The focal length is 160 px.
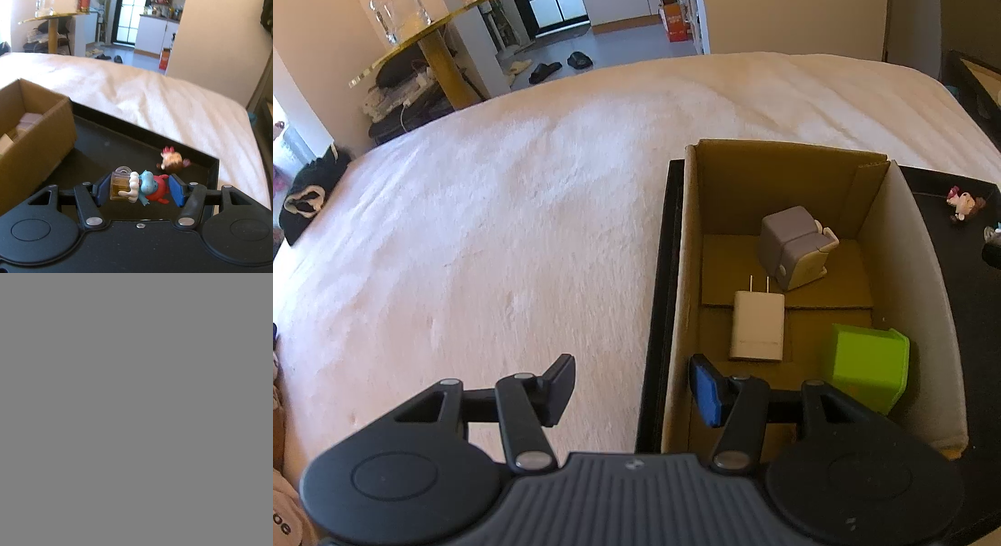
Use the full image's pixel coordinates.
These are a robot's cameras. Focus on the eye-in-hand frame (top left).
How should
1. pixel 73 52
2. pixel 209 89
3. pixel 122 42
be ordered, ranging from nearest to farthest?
1. pixel 209 89
2. pixel 73 52
3. pixel 122 42

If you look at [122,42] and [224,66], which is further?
[122,42]

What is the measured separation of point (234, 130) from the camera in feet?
1.267

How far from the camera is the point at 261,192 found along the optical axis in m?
0.233

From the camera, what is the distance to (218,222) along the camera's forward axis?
5.0 centimetres

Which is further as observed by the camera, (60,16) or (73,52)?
(73,52)

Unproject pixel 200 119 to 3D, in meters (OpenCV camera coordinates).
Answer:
(0.175, -0.048, 0.401)

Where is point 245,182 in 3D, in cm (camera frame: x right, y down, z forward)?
(22.2, 9.4, 25.3)

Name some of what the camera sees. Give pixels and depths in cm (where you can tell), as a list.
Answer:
- shallow black tray (115, 147): 27.5 cm
- open brown cardboard box (19, 134)
- pink bow (171, 161): 23.5 cm

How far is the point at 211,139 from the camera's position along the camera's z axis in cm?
34.4

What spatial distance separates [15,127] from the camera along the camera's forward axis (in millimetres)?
255

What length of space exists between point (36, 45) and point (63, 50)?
40.5 centimetres

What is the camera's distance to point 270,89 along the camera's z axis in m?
0.477

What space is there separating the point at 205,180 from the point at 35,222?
0.849 feet

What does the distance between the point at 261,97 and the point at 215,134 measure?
410mm

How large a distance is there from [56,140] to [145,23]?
2809 millimetres

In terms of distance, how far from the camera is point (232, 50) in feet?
3.601

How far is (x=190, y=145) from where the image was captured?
1.048 feet
